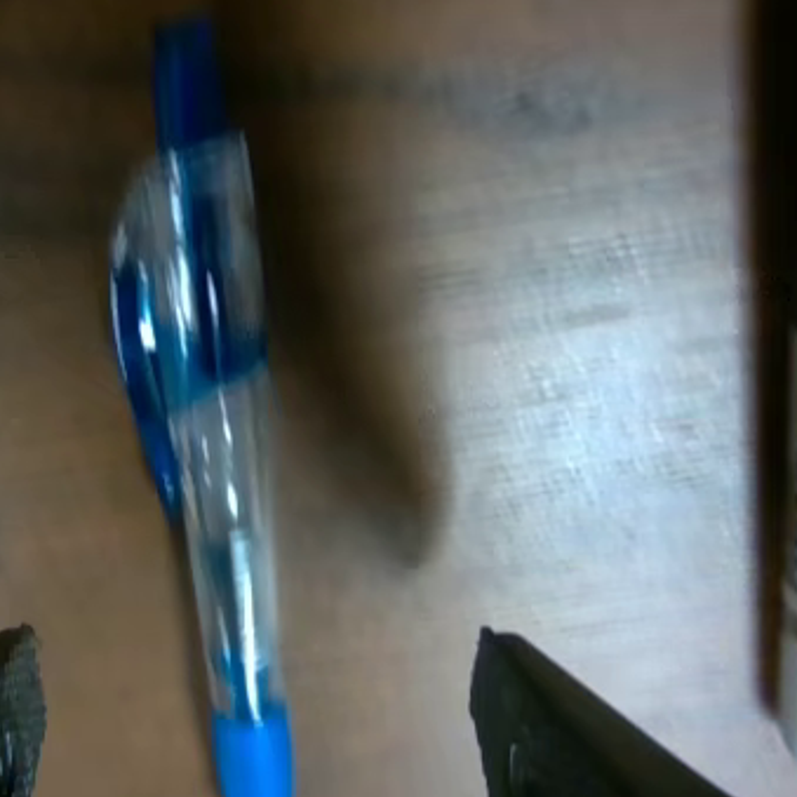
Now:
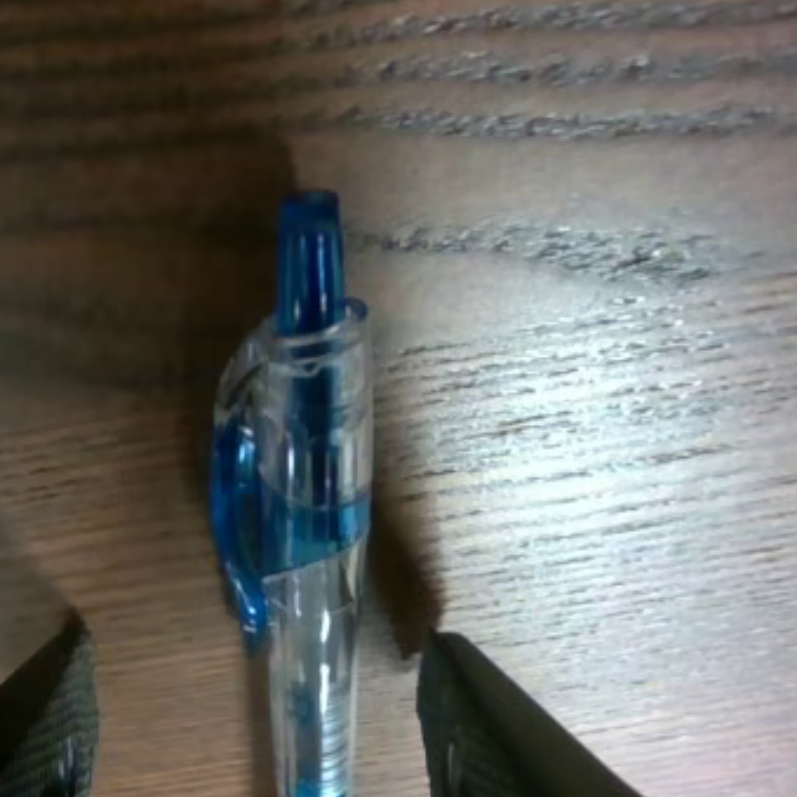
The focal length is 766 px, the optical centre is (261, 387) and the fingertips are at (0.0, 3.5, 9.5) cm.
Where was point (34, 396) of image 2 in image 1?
out of view
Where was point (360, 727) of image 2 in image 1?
[280, 583]
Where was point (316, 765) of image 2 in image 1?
[237, 633]
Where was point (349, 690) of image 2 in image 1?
[264, 545]
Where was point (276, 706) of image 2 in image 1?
[196, 570]
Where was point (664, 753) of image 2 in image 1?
[604, 650]
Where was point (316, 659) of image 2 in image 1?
[225, 511]
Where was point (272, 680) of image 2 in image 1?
[190, 543]
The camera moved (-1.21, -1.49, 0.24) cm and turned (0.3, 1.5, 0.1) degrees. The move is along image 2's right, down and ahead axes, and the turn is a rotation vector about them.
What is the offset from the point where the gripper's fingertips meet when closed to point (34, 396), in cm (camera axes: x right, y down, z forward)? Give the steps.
In image 1: out of view, so can't triangulate
Estimated depth ≈ 7.6 cm
Right of the camera = (x - centre x) × depth / focal length = (34 - 261) × 7.6 / 766 = -2.3 cm
Down from the camera = (y - centre y) × depth / focal length = (396 - 387) × 7.6 / 766 = 0.1 cm
Offset = (right, down, depth) - fingertips = (-2.3, 0.1, 7.6) - (0.0, 3.5, 9.5) = (-2.3, -3.4, -1.9) cm
If I closed now, would that point be between the fingertips? no
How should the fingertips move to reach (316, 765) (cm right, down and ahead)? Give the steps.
In image 1: (237, 633)
Lens distortion: small
With the camera's turn undone = (237, 633) rotated by (-0.3, -1.5, -0.1) degrees = (217, 638)
Disparity in y = 638 - 765 = -127 px
Pixels from centre = 638 - 387 = 251 px
Depth = (focal length × move down - pixels from centre × move ahead) / disparity = (766 × (-1.49) - 251 × 0.24) / (-127) = (-1141.34 - 60.24) / (-127) = -1201.58 / (-127) = 9.5 cm
Right of the camera = (x - centre x) × depth / focal length = (316 - 261) × 9.5 / 766 = 0.7 cm
Down from the camera = (y - centre y) × depth / focal length = (765 - 387) × 9.5 / 766 = 4.7 cm
Offset = (right, down, depth) - fingertips = (0.7, 4.7, 9.5) - (0.0, 3.5, 9.5) = (0.7, 1.2, 0.0) cm
If I closed now, would that point be between the fingertips? maybe
